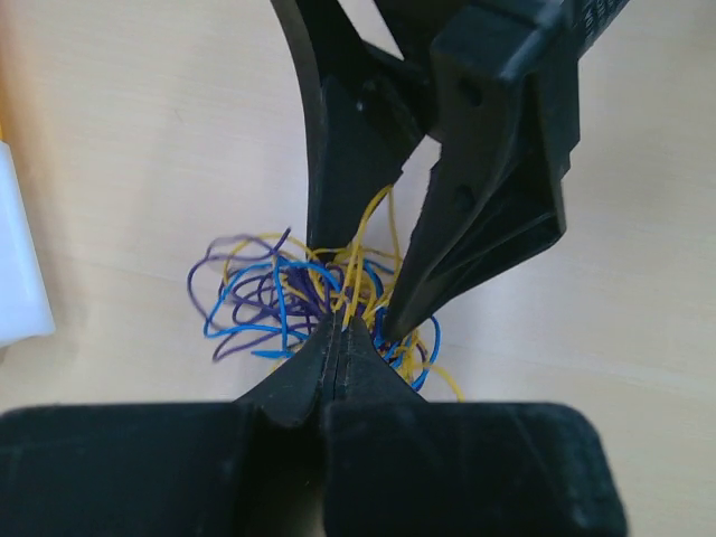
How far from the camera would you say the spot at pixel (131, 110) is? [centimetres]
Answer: 29.5 centimetres
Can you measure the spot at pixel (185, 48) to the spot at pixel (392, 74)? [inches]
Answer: 8.6 inches
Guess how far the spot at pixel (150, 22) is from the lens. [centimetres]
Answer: 31.0 centimetres
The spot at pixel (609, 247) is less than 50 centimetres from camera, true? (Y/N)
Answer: Y
